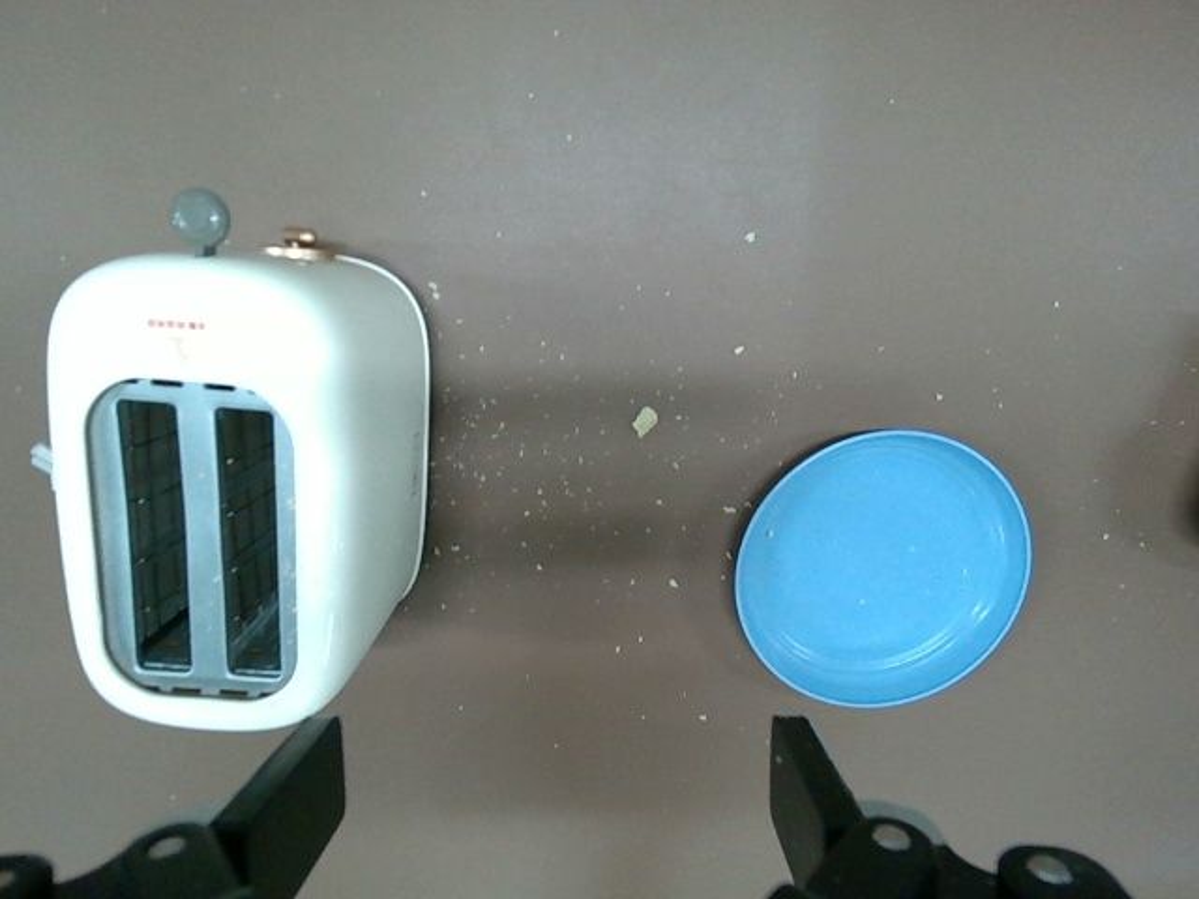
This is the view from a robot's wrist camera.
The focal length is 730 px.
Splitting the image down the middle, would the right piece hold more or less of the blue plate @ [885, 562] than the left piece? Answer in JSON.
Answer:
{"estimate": "more"}
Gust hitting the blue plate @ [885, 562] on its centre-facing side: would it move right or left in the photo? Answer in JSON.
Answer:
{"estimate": "right"}
